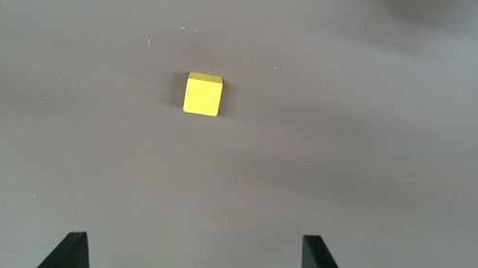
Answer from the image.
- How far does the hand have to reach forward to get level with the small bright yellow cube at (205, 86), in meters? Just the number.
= 0.358
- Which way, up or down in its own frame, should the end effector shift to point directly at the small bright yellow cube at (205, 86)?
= up
